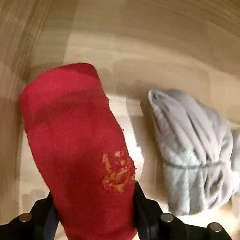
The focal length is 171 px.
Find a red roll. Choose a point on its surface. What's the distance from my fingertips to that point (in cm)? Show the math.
Where the fingertips would meet: pixel (95, 182), depth ≈ 13.1 cm
Red roll: pixel (79, 158), depth ≈ 8.3 cm
Forward = object depth - fingertip depth = 8.3 - 13.1 = -4.8 cm
Right of the fingertips ≈ -0.8 cm
Down from the fingertips ≈ -2.5 cm
Straight-line distance = sqrt(forward^2 + right^2 + down^2) = sqrt((-4.8)^2 + (-0.8)^2 + (-2.5)^2) = 5.5 cm
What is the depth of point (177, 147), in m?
0.10
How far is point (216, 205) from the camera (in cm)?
8.5
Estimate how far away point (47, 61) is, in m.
0.13
